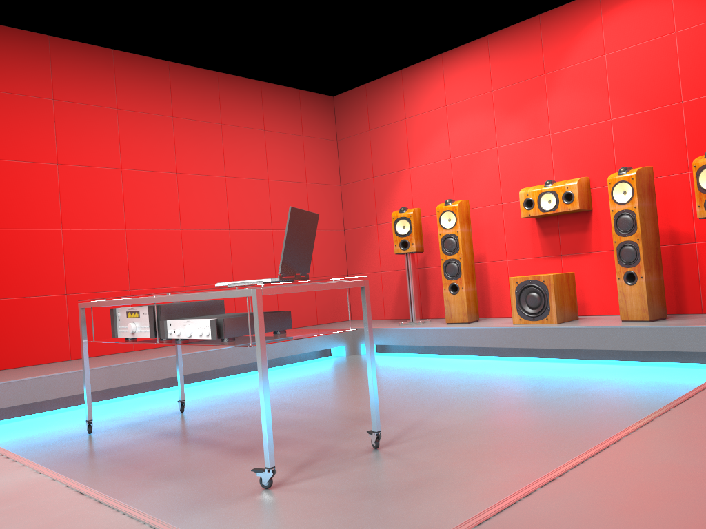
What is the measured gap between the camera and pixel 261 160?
238 inches

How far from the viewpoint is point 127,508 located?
4.03 feet

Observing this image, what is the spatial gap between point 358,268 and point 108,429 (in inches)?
148

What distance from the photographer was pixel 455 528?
1004 mm

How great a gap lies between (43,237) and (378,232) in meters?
3.17

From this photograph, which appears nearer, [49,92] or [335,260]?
[49,92]

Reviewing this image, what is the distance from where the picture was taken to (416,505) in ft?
5.91

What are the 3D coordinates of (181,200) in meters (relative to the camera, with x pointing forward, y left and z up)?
(5.39, 1.51, 0.56)

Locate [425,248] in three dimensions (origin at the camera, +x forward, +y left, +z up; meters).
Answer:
(5.98, -0.71, 0.16)

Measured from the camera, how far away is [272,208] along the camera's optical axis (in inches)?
240

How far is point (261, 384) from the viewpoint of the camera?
2.05 metres

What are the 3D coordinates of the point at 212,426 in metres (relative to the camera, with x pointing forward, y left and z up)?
(3.08, 0.71, -0.82)

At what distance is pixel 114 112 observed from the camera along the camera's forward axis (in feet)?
16.5

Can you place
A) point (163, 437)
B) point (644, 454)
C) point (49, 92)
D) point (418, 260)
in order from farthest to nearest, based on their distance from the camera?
point (418, 260) → point (49, 92) → point (163, 437) → point (644, 454)

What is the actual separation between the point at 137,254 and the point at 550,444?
3822 mm

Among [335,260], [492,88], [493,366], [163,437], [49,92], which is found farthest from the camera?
[335,260]

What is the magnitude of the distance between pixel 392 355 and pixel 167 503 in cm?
353

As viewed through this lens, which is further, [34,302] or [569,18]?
[569,18]

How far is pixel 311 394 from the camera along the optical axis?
3770 mm

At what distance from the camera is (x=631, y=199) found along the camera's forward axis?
4.06 meters

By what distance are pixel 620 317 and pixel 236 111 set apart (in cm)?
386

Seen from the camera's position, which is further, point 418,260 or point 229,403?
point 418,260

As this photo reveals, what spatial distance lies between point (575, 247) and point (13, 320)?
14.0ft
